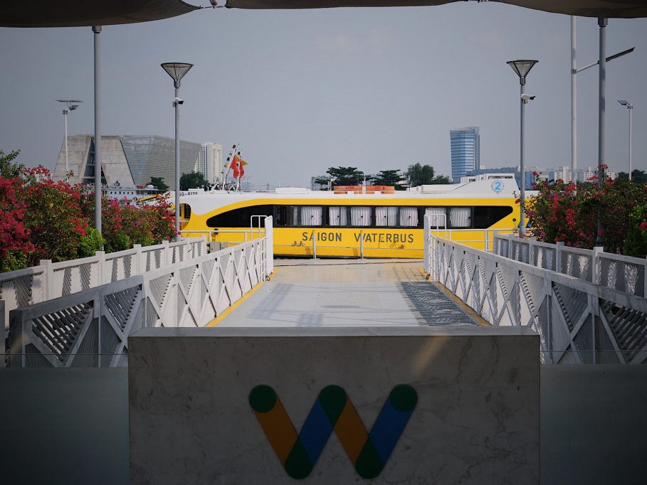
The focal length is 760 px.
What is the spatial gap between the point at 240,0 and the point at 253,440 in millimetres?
2274

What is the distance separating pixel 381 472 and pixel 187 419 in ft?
2.76

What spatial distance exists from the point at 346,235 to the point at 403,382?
27.4 meters

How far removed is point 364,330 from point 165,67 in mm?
17190

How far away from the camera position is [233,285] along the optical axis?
553 inches

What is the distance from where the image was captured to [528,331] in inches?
127

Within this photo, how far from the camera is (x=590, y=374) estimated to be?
11.2 ft

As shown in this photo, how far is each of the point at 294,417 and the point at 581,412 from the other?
51.0 inches

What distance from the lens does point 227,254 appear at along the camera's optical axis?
1315cm

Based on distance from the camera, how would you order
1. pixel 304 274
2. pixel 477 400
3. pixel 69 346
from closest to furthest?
pixel 477 400
pixel 69 346
pixel 304 274

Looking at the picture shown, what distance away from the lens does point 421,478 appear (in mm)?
3186

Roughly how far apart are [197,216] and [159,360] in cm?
2795

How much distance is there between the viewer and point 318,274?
20908 mm

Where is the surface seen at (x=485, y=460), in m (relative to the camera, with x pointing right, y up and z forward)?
(0.68, -0.92, 3.19)

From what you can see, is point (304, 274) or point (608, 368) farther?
point (304, 274)

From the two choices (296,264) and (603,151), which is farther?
(296,264)

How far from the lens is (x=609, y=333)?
5.21 metres

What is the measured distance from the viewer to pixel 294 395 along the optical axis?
3.18 m

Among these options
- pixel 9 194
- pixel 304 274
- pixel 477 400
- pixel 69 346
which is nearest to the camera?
pixel 477 400

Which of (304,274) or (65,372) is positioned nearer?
(65,372)

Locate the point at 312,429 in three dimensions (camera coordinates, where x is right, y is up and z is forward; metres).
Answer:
(-0.04, -0.78, 3.17)

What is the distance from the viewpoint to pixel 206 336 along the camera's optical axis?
317cm

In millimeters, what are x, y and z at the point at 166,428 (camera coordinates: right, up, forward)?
(-663, -784, 3209)
